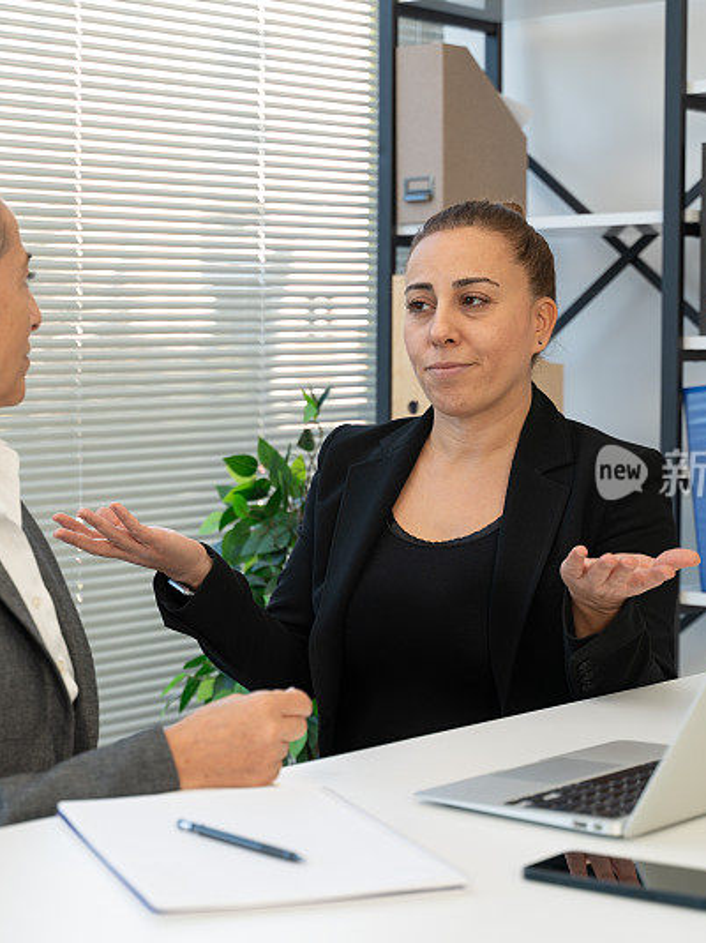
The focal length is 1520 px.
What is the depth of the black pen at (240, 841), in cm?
111.6
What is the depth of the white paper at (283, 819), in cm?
110.4
